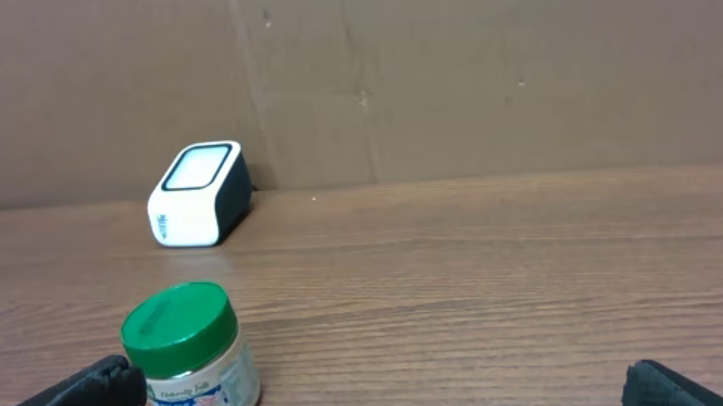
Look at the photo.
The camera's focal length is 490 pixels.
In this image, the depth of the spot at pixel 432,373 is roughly 33.4 cm.
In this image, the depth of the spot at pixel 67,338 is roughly 46.0 cm.
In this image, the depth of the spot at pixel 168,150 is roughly 72.8 cm.
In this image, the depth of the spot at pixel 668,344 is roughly 31.5 cm.
